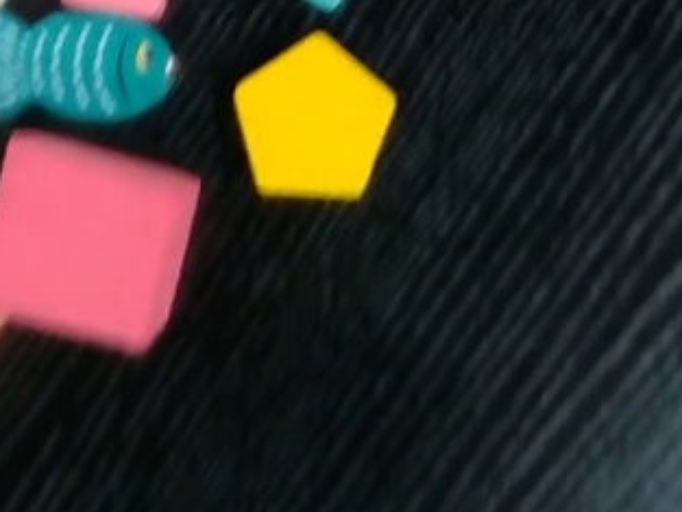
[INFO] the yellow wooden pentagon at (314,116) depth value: 0.276 metres
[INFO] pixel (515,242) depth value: 0.279 metres
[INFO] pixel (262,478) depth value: 0.282 metres
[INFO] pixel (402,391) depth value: 0.281 metres
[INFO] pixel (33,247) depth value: 0.273 metres
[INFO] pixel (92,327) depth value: 0.274 metres
